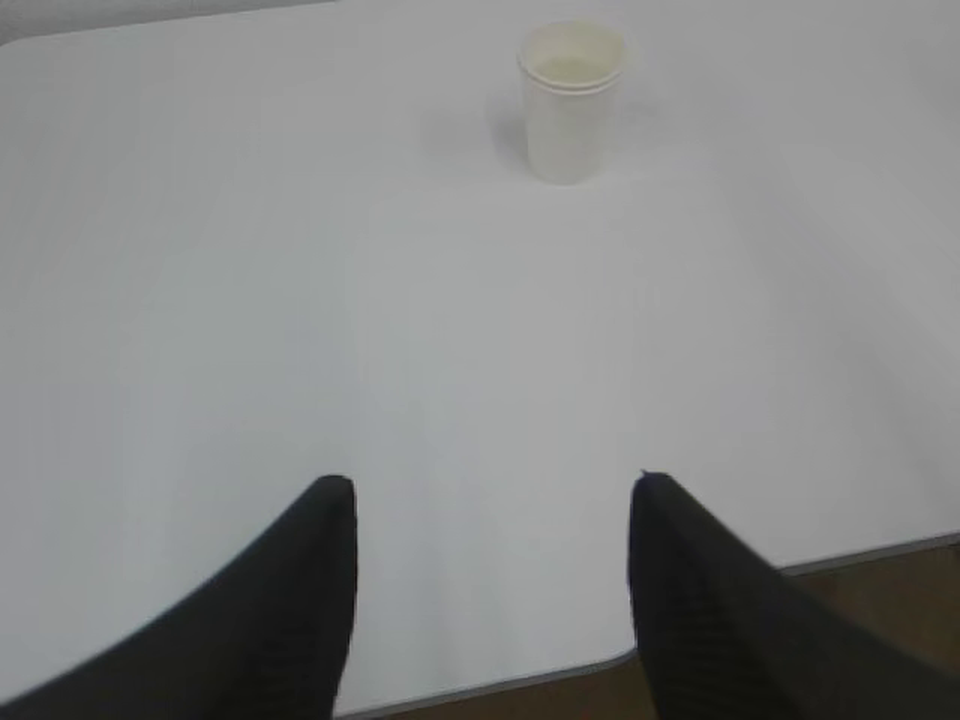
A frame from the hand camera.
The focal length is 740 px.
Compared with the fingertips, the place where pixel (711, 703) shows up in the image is lower.
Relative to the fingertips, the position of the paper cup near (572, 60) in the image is higher.
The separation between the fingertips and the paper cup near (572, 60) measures 0.44 metres.
